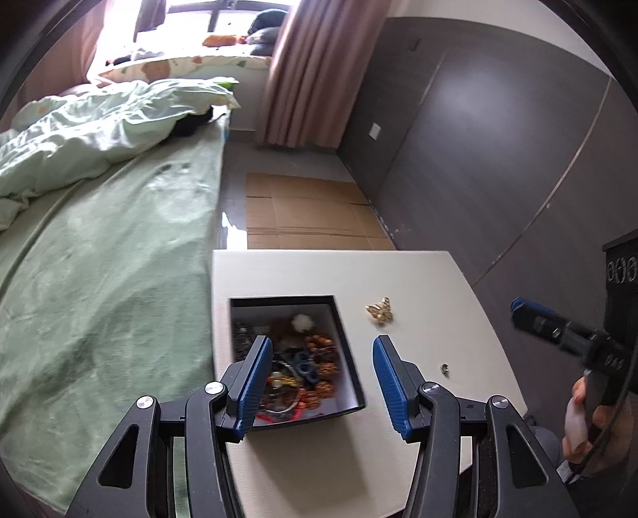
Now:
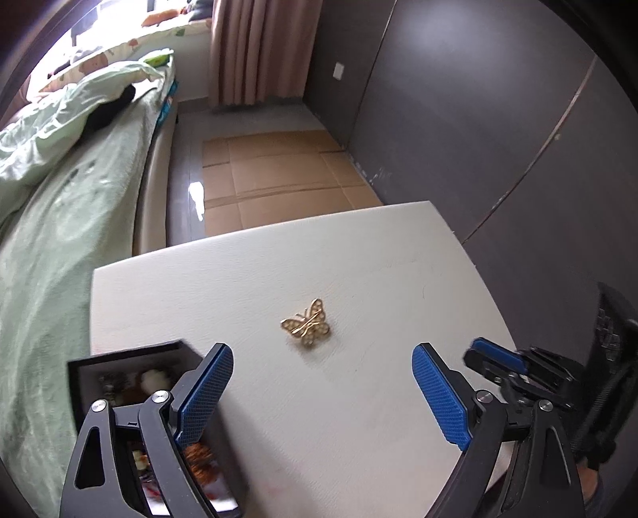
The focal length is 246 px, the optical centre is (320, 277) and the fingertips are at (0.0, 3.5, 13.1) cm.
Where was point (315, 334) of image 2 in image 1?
[385, 318]
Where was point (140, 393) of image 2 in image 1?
[289, 330]
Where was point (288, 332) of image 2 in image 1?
[370, 313]
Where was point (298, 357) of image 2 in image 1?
[375, 329]
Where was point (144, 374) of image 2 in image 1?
[295, 316]
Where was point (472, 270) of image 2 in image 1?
[479, 306]
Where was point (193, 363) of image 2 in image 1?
[328, 315]
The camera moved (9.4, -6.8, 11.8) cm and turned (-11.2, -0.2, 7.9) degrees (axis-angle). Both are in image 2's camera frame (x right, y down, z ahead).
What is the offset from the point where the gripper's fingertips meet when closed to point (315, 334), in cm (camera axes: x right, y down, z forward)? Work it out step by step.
In image 1: (385, 318)
Lens distortion: small
Corrected for the turn = (385, 318) rotated by (11.2, 0.2, -7.9) degrees = (387, 260)
Shift in y = 260 - 334 = -74 px
Pixels from centre = 260 - 277 = -17 px
Depth = (focal length * move down - pixels from centre * move ahead) / shift = (246 * (-6.8) - (-17) * 11.8) / (-74) = (-1672.8 - (-200.6)) / (-74) = -1472.2 / (-74) = 19.9 cm
Right of the camera ≈ -0.4 cm
Down from the camera ≈ 4.8 cm
Offset = (right, down, depth) - fingertips = (-0.4, 4.8, 19.9) - (0.0, 3.5, 13.1) = (-0.4, 1.3, 6.8) cm
Between the fingers? no
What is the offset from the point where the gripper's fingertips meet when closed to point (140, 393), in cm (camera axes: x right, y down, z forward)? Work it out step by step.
In image 1: (289, 330)
Lens distortion: too large to triangulate
Estimated depth ≈ 12.9 cm
Right of the camera ≈ -13.2 cm
Down from the camera ≈ 8.5 cm
Offset = (right, down, depth) - fingertips = (-13.2, 8.5, 12.9) - (0.0, 3.5, 13.1) = (-13.2, 5.0, -0.2) cm
Between the fingers? no
